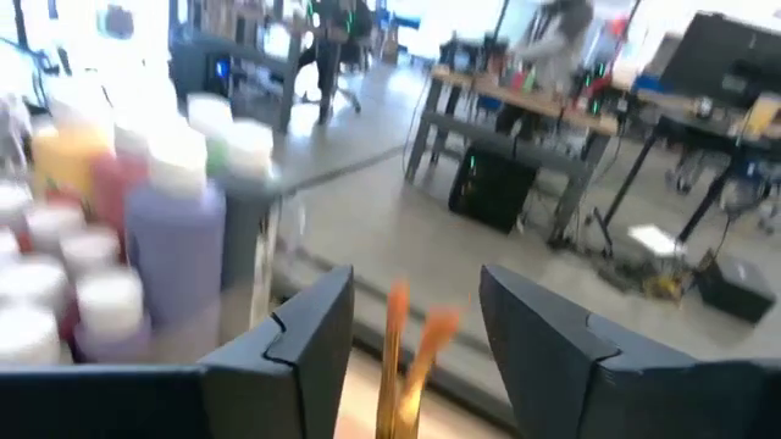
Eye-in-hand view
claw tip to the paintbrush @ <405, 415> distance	72 mm.
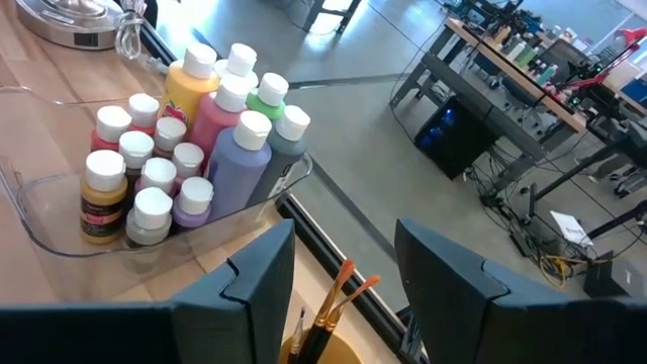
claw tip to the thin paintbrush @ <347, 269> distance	131 mm.
